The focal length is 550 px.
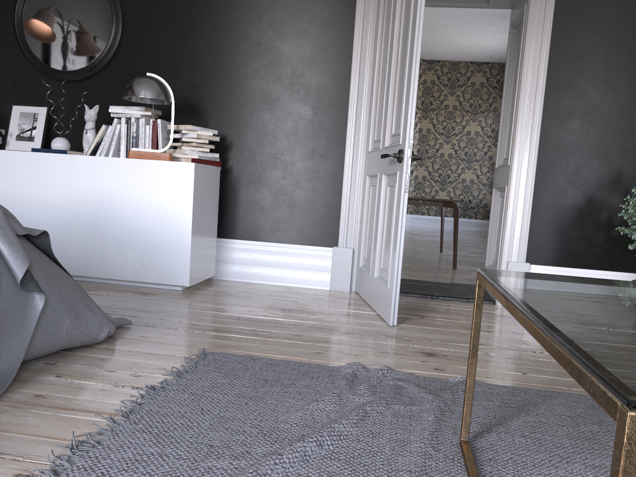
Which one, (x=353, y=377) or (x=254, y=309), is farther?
(x=254, y=309)

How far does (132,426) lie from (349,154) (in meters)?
2.88

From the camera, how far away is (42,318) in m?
2.18

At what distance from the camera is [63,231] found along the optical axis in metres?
3.85

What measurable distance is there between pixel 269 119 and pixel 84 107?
5.00 feet

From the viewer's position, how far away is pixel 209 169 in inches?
157

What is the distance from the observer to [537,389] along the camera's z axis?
7.49ft

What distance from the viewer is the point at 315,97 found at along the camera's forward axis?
417 cm

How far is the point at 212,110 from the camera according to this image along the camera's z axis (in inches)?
169

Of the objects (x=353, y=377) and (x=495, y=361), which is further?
(x=495, y=361)

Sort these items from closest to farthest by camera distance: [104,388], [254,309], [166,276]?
[104,388], [254,309], [166,276]

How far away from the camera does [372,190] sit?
3.96m

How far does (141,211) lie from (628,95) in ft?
11.4

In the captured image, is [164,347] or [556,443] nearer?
[556,443]

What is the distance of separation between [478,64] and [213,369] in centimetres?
1202

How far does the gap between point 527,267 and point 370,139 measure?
1482 mm

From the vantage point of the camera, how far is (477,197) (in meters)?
12.8

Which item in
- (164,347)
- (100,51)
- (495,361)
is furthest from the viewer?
(100,51)

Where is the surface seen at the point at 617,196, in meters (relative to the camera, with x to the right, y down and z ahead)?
(2.14, -0.38, 3.94)

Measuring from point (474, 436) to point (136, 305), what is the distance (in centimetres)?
220

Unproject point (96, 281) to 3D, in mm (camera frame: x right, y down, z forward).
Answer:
(-1573, 224, 3913)

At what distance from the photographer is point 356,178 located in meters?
4.18

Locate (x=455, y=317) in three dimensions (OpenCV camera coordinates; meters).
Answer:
(0.90, 0.44, 3.59)
